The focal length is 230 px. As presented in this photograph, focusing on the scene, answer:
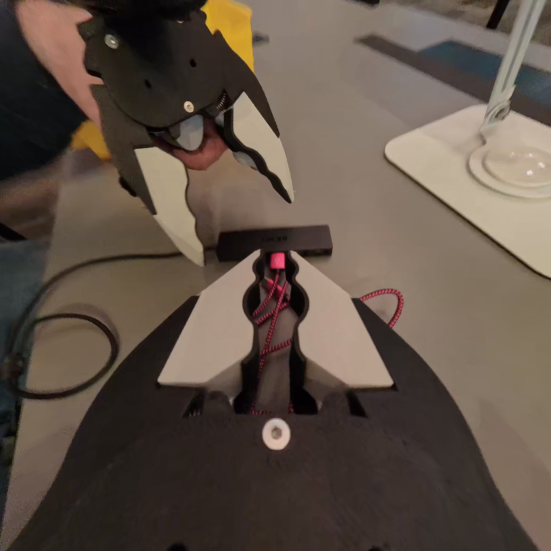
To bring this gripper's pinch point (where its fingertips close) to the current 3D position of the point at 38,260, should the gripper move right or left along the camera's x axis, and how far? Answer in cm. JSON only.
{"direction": "left", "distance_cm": 32.3}

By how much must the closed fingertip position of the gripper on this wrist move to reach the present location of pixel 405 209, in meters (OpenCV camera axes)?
(0.131, -0.052, 0.081)

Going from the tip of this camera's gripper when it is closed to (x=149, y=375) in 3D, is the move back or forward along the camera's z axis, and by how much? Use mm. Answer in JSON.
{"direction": "back", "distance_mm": 88}

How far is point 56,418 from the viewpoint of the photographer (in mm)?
174

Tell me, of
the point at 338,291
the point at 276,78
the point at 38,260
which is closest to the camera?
the point at 338,291

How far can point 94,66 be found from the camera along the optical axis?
12.2cm

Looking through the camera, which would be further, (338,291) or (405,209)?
(405,209)

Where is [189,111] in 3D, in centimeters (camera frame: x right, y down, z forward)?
(-5.5, -10.5, 14.7)

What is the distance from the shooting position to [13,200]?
1.575 metres

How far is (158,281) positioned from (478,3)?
12.741 feet

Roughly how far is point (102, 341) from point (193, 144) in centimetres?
18.2

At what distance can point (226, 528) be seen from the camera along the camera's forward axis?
1.50 inches

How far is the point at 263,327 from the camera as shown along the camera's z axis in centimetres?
19.0

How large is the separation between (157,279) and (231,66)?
0.602 ft

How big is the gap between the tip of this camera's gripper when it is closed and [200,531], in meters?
0.129

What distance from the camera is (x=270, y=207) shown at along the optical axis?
10.24 inches

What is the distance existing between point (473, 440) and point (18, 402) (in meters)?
0.422

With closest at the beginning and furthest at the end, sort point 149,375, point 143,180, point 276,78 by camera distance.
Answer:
1. point 149,375
2. point 143,180
3. point 276,78

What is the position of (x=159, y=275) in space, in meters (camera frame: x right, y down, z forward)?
(-0.115, 0.000, 0.231)

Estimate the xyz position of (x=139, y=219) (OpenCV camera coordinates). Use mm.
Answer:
(-163, -67, 276)

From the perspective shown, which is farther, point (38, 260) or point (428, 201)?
point (38, 260)

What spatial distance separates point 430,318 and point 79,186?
45.4 centimetres

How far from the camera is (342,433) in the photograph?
50mm

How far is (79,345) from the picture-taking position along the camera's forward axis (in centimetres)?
20.2

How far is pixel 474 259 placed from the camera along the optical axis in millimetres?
197

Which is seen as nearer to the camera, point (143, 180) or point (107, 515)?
point (107, 515)

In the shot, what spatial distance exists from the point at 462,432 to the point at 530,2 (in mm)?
317
